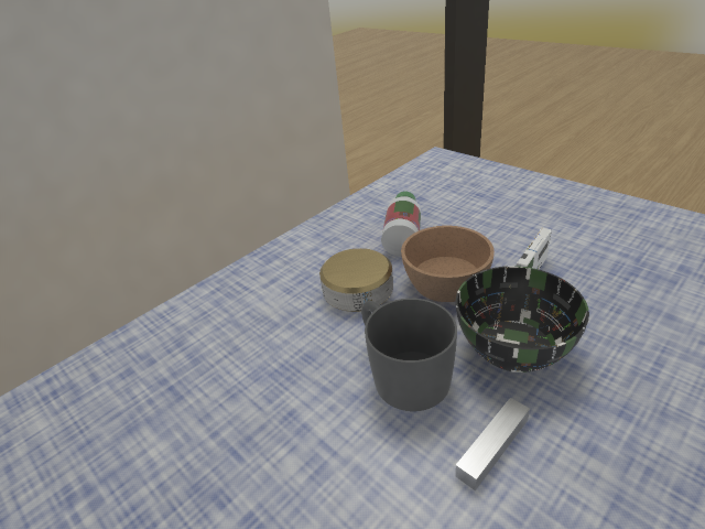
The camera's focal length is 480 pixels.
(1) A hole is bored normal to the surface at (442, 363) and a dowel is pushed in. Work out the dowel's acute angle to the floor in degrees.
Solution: 2
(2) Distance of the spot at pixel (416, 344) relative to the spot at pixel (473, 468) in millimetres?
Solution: 140
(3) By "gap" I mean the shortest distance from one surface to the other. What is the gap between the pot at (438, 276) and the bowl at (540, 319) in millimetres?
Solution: 17
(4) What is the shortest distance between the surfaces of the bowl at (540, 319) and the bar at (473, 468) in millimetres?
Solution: 27
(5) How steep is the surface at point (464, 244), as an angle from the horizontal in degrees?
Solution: 75
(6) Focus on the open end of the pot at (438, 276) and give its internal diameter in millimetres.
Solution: 96
